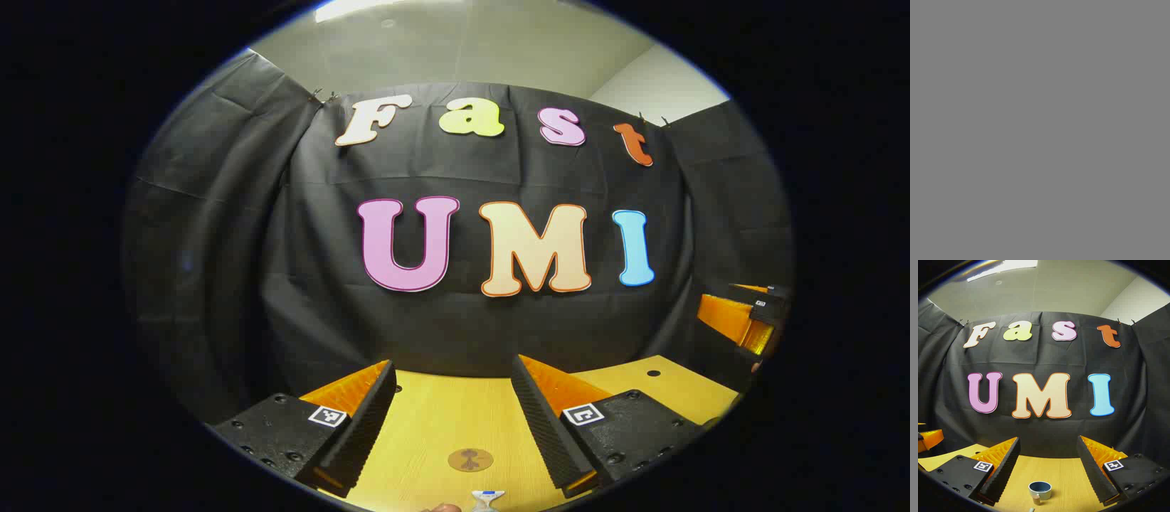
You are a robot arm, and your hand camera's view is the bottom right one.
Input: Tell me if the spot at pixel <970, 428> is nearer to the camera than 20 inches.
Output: no
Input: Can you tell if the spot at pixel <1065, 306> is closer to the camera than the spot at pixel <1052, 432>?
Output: no
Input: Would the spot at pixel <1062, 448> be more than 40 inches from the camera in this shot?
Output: no
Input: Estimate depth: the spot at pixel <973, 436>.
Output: around 23.7 inches
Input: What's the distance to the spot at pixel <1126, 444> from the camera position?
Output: around 21.2 inches
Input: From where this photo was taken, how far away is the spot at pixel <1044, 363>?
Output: around 27.7 inches
